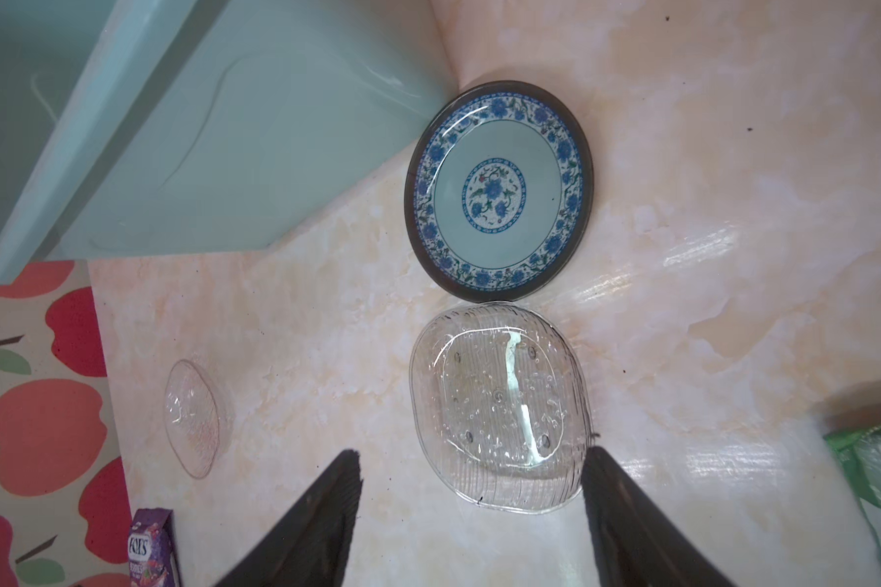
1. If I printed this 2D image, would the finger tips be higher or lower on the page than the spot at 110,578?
higher
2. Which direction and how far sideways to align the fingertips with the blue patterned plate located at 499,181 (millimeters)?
26 right
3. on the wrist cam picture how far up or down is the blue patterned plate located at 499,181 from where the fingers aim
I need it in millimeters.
35 up
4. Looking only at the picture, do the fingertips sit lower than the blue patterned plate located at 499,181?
yes
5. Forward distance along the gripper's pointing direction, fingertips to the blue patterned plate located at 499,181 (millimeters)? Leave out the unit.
197
